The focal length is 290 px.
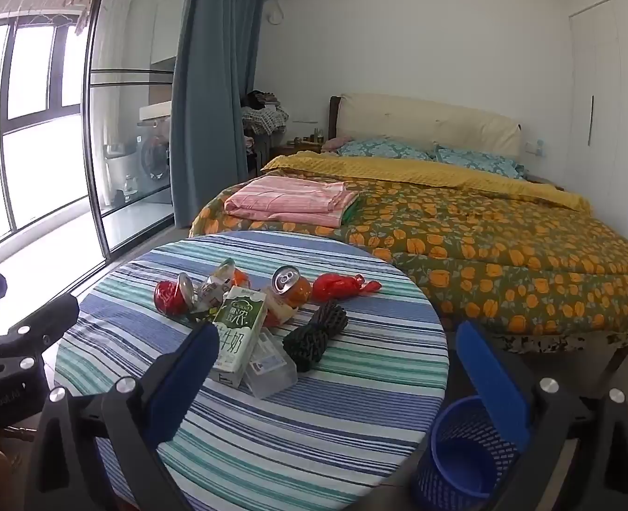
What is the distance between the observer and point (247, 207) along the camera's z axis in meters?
0.806

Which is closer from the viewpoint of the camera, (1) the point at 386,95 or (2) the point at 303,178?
(2) the point at 303,178

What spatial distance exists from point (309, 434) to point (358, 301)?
267 mm

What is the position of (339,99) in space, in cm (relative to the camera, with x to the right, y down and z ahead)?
(21.2, -139.9, 229.5)

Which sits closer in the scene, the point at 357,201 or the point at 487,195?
the point at 357,201

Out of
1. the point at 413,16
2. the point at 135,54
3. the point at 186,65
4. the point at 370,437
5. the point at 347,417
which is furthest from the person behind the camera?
the point at 135,54

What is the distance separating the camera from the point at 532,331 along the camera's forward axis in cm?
54.6

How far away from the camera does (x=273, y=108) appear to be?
2362mm

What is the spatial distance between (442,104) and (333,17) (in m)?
1.326

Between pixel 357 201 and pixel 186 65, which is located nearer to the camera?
pixel 357 201

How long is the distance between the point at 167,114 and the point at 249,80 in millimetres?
881

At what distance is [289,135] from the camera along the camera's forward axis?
2658 millimetres

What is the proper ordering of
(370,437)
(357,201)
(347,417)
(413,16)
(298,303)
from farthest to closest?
1. (413,16)
2. (357,201)
3. (298,303)
4. (347,417)
5. (370,437)

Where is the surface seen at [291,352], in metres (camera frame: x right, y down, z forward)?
(-0.029, 0.121, 0.344)

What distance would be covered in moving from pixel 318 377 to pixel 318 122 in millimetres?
2606

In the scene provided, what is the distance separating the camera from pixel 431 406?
292 mm

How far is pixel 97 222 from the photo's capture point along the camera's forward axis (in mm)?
1375

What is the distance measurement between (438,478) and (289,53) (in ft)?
10.123

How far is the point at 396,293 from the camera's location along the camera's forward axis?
517 millimetres

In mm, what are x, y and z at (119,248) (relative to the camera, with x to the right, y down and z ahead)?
(-1303, -31, 1592)

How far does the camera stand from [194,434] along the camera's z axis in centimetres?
25.2

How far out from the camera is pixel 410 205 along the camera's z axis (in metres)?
0.949

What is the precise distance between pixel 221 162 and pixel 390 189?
142.3cm
